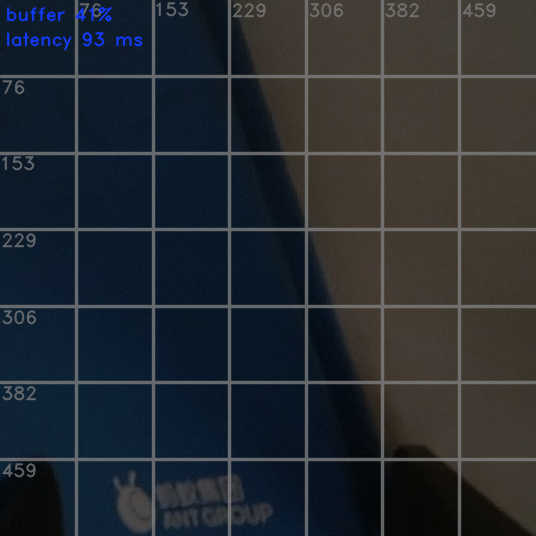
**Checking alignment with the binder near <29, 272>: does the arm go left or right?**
left

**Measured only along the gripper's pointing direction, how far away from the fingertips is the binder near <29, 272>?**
41 millimetres

